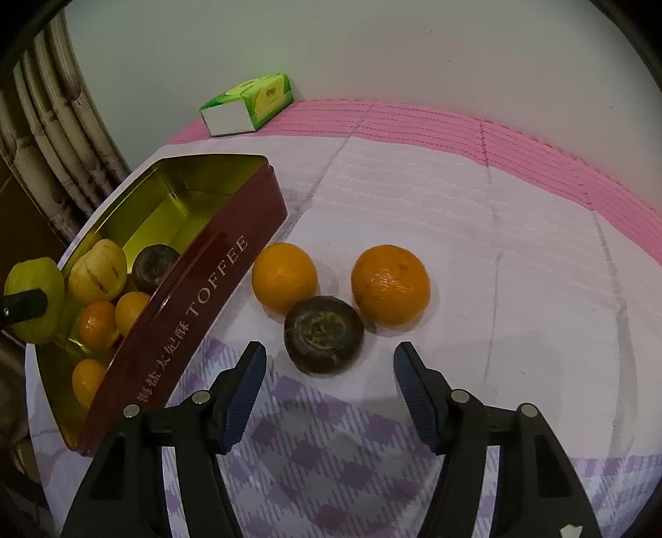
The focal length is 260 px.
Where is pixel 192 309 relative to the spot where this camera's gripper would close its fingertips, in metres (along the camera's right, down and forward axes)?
(-0.079, -0.020, 0.001)

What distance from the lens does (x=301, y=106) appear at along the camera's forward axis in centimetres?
34.5

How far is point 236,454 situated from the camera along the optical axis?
4.07 inches

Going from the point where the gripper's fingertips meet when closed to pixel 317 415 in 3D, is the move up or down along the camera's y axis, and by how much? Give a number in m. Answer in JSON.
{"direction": "down", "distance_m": 0.029}

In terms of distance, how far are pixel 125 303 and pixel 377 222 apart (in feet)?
0.603

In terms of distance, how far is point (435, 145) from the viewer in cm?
23.1

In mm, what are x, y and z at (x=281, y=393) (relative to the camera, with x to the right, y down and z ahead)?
(-24, 58, 120)

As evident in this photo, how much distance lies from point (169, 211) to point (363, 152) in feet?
0.704

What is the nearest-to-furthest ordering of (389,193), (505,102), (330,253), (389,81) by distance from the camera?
1. (330,253)
2. (389,193)
3. (505,102)
4. (389,81)

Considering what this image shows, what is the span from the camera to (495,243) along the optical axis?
15.3 centimetres

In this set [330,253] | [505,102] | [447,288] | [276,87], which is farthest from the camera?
[276,87]

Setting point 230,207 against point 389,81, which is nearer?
point 230,207

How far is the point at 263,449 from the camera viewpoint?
104 millimetres

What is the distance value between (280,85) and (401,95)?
0.193 metres

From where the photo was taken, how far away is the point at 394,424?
104 mm

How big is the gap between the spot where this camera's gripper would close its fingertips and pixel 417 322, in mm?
49

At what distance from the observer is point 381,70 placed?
275 mm

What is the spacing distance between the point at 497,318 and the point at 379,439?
9.5cm

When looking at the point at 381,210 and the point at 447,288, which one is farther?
the point at 381,210

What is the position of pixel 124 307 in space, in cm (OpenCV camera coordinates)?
(-13.4, 1.8, 12.7)

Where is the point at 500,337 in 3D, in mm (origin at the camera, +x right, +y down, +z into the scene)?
(97, 32, 119)

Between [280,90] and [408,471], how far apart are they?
478mm

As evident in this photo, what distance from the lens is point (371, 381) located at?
0.118m

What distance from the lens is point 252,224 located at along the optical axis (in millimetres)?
159

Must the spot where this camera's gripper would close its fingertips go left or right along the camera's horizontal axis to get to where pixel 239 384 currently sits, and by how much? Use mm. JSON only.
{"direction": "left", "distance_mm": 30}

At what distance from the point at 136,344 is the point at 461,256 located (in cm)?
19.7

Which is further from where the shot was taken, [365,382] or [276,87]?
[276,87]
